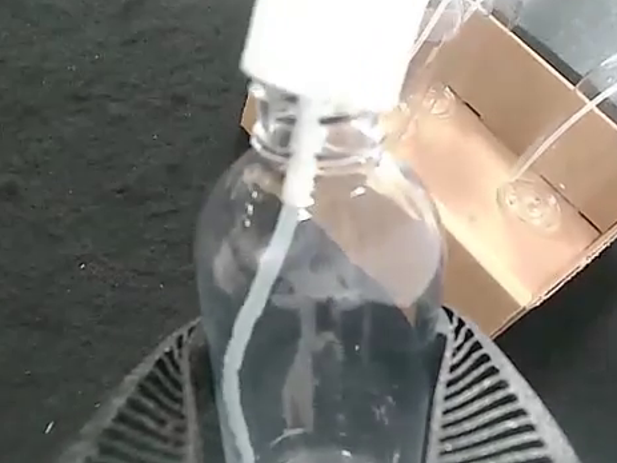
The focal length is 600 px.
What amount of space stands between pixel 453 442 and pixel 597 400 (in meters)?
0.192

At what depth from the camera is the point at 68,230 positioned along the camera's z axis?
22.9 cm

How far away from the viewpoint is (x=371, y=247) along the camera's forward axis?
95 millimetres

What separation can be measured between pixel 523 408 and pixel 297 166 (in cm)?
5.0

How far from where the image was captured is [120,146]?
259 millimetres

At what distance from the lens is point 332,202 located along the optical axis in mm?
91

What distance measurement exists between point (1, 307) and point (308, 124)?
162 mm

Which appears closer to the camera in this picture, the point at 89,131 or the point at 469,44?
the point at 89,131

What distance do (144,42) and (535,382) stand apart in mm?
240

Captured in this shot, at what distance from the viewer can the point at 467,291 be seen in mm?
222

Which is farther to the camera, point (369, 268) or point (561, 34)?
point (561, 34)

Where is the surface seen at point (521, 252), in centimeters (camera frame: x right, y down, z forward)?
(10.4, 1.0, 28.9)

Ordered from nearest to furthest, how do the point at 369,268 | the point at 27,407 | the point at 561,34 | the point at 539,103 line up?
the point at 369,268 → the point at 27,407 → the point at 539,103 → the point at 561,34

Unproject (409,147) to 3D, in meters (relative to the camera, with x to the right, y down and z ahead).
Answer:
(0.053, -0.044, 0.312)

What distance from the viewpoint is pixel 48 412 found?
18.9 cm

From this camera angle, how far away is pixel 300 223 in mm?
91

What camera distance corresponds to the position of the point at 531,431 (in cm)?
8.6

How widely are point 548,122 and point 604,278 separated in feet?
0.281

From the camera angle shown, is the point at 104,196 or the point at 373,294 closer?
the point at 373,294

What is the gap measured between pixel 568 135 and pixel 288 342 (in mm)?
252

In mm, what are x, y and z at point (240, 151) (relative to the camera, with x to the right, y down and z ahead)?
(-31, -36, 277)

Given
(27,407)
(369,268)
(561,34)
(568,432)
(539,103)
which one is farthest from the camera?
(561,34)

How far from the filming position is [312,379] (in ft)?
0.348
